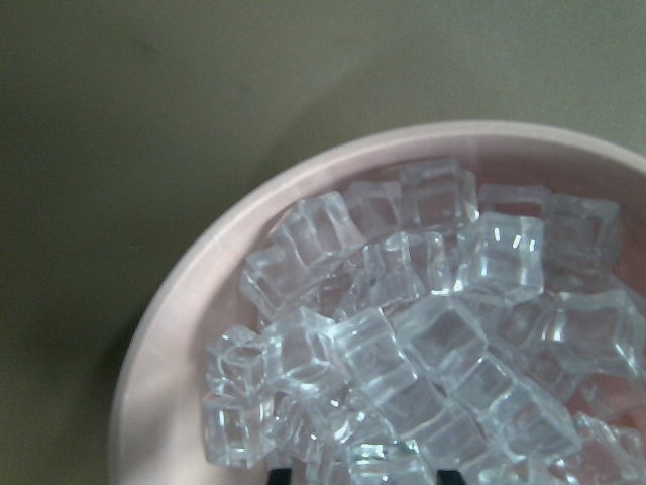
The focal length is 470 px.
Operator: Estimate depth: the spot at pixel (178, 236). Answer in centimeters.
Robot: Around 22.1 centimeters
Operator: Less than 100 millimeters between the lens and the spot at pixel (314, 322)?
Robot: No
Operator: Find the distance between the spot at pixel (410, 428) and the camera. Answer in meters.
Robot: Around 0.166 meters
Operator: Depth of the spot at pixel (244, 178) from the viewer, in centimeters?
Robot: Around 21.6 centimeters
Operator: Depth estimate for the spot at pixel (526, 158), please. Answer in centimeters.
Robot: Around 13.4 centimeters
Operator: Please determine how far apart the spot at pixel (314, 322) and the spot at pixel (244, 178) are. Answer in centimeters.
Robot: Around 8.4 centimeters
